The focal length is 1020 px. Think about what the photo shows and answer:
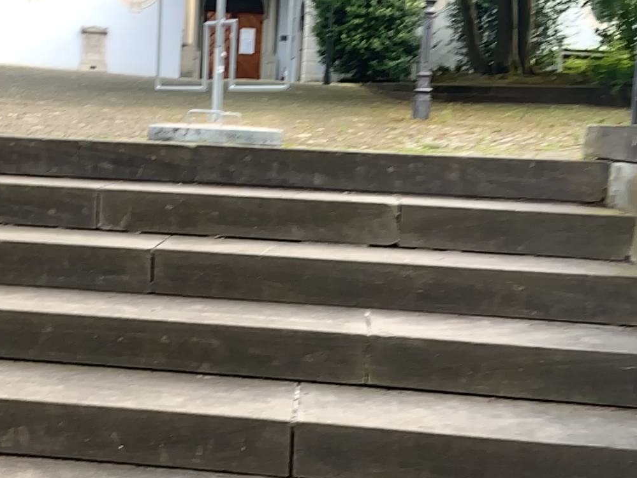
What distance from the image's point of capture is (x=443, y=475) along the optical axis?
236 cm

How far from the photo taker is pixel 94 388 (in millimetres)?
2618

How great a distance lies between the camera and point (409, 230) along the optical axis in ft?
11.0

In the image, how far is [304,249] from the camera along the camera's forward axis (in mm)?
3267

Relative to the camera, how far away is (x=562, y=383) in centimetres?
268

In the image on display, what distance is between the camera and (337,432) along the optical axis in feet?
8.06

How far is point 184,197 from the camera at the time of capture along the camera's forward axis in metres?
3.51

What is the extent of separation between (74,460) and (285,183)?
4.79 feet

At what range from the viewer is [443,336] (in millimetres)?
2846

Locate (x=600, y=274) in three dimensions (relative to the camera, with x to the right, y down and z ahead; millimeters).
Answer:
(836, 106, 3163)

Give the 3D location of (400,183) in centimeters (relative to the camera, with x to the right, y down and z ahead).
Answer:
(27, -19, 353)

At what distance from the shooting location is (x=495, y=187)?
3512mm

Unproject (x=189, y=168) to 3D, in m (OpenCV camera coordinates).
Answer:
(-0.46, -0.25, 3.65)
